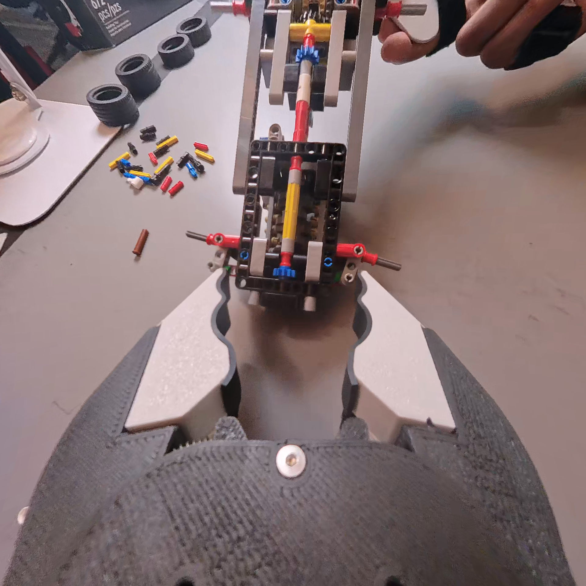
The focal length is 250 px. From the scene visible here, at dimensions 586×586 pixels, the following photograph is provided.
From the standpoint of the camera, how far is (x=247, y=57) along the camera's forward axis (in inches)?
5.47

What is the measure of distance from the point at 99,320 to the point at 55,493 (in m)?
0.170

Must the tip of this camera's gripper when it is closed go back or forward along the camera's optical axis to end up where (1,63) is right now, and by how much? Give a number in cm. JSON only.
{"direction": "forward", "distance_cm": 11.6}

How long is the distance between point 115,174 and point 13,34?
3383 mm

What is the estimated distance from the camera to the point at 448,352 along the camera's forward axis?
80 millimetres

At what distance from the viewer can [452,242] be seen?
6.67 inches

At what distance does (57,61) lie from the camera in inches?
75.10

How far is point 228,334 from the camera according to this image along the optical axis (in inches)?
6.57

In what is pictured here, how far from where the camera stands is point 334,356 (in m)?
0.152

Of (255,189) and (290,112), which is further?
(290,112)

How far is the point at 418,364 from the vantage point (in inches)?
3.00

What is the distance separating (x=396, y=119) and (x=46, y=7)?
0.489 m

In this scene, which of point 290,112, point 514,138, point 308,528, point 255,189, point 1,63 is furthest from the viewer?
point 1,63

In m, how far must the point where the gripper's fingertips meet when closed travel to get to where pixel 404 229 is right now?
0.091

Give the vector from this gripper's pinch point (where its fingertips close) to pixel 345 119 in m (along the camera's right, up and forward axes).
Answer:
(0.050, 0.149, 0.078)

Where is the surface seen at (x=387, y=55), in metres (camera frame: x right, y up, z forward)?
(0.067, 0.170, 0.176)

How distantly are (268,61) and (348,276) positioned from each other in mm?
133

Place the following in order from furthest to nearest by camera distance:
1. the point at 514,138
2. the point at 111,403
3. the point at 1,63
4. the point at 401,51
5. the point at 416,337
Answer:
the point at 1,63 → the point at 514,138 → the point at 401,51 → the point at 416,337 → the point at 111,403

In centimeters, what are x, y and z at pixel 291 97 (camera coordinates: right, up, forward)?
(-0.1, 12.5, 15.7)

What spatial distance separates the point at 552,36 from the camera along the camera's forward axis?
0.523ft

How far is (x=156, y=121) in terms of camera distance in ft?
0.895

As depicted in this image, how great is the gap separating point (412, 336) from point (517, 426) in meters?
0.098

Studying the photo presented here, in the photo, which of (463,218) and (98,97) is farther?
(98,97)

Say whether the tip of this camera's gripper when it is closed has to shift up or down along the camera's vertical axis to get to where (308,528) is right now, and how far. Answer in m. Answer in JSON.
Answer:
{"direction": "down", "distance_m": 0.054}

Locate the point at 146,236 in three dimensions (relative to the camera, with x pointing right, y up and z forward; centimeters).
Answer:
(-12.5, 4.8, 20.9)

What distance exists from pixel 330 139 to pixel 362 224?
0.100m

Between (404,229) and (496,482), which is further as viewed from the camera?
(404,229)
